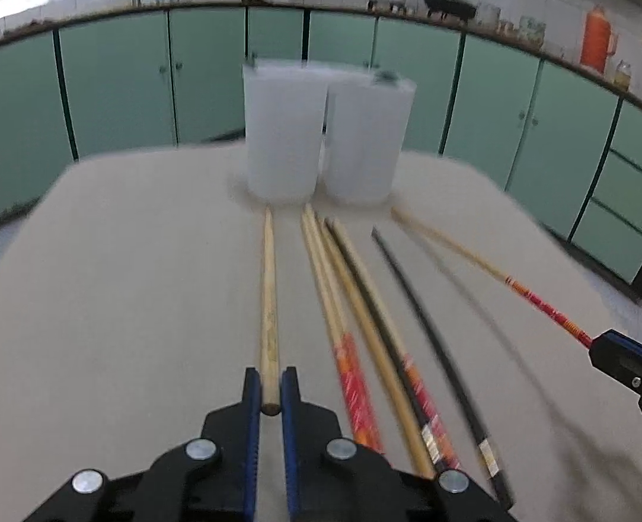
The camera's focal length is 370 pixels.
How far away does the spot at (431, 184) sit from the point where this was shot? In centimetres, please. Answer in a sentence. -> The depth is 42.9 centimetres.
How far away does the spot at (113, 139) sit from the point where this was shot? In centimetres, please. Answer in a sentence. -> The depth is 134.7 centimetres.
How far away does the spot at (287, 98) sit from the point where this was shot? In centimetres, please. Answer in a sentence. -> The depth is 28.0 centimetres.
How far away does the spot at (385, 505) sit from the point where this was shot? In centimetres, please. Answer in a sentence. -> The depth is 6.0 centimetres.
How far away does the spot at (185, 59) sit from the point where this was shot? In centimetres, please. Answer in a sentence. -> The depth is 140.2 centimetres.
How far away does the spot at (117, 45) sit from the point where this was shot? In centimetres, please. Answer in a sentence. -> The depth is 113.2 centimetres.
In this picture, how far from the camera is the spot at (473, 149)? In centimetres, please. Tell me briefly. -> Approximately 155.5 centimetres.
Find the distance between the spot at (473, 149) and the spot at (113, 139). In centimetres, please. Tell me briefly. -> Around 162.0 centimetres, point to point.
